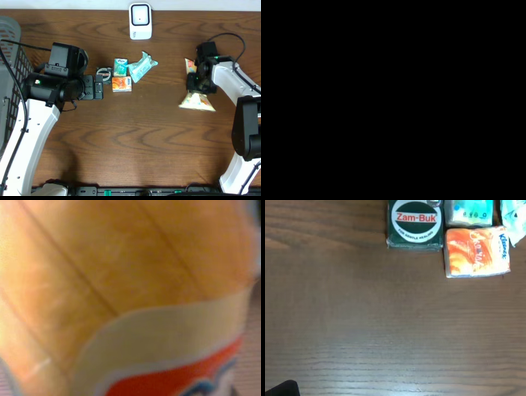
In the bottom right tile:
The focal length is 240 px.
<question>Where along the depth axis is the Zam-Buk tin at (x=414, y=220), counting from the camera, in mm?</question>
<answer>273 millimetres or so.</answer>
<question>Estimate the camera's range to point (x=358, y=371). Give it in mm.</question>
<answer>Roughly 291 millimetres from the viewpoint.</answer>
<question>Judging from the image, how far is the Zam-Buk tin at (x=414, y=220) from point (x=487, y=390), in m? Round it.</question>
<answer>They're about 0.23 metres apart.</answer>
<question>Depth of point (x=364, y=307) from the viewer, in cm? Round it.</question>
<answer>29 centimetres.</answer>
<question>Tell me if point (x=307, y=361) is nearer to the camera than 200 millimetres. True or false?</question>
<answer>False.</answer>
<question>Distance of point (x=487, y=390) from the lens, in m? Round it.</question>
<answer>Around 0.30 metres.</answer>
